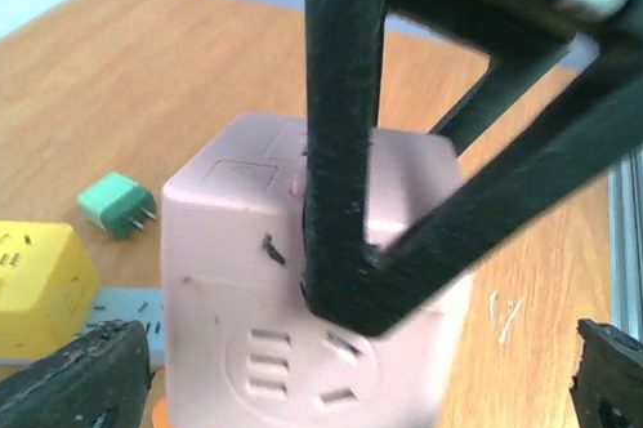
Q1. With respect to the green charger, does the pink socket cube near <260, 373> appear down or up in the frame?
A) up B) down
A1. B) down

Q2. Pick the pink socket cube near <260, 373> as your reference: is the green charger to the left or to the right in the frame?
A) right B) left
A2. B) left

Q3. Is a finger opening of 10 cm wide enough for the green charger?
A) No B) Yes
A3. B) Yes

